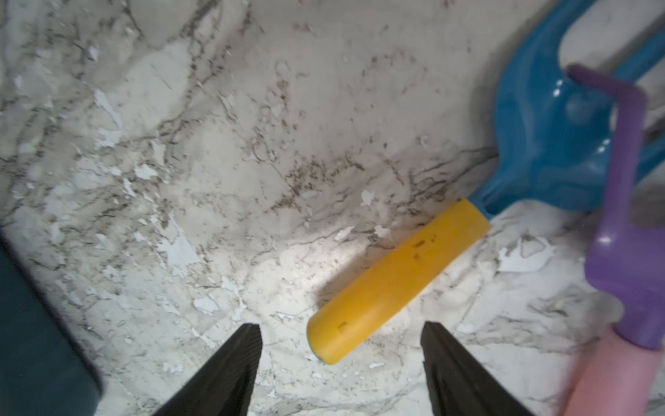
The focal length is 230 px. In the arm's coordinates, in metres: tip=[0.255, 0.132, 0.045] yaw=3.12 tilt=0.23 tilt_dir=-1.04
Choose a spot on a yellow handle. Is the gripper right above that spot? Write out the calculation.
Yellow handle: at (384, 289)
Going straight down, the gripper lands at: (348, 315)
Offset right in the image: about 0.016 m
Offset up in the image: about 0.012 m
Image right, in the arm's axes = (cos(yaw), sin(yaw)) = (cos(3.12), sin(3.12)) = (-1.000, 0.022)
Image up, in the arm's axes = (-sin(yaw), cos(yaw)) = (-0.022, -1.000)
Move = offset right * image right + offset up * image up = 0.016 * (-1.000, 0.022) + 0.012 * (-0.022, -1.000) = (-0.016, -0.012) m
Goal = tip + move = (0.255, 0.132) + (-0.016, -0.012) = (0.239, 0.120) m
Distance to move = sqrt((-0.016)^2 + (-0.012)^2) = 0.02000 m
Lined up (within 0.02 m)? 0.02000 >= 0.02, so no
